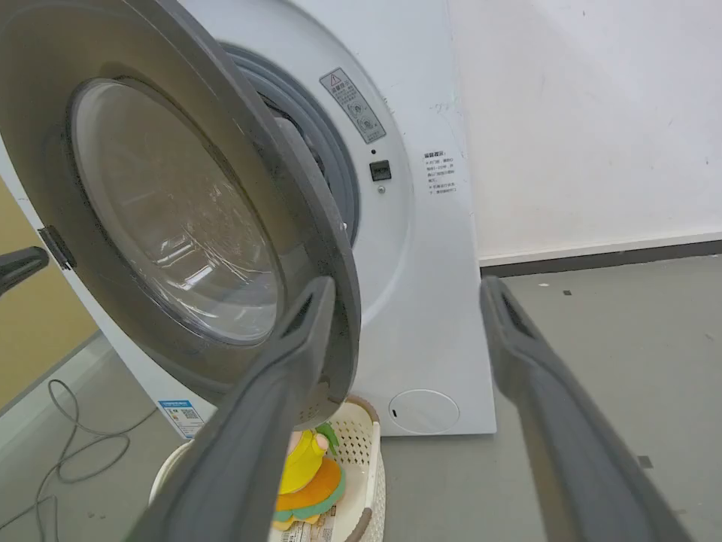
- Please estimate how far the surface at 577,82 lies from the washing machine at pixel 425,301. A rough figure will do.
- 0.63 m
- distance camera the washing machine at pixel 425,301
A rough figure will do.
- 0.48 m
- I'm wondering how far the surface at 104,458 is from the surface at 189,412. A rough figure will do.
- 0.30 m
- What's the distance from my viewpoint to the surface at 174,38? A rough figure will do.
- 0.21 m
